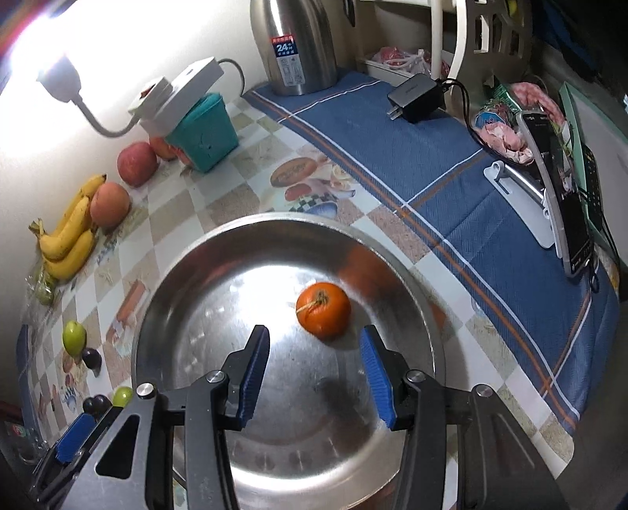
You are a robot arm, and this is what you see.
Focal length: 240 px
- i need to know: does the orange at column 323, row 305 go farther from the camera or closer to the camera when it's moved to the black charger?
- Farther.
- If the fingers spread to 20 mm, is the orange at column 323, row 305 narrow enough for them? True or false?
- False.
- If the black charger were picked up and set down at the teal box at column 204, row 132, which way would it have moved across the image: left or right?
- Left.
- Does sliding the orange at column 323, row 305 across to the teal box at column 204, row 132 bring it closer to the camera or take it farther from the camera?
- Farther.
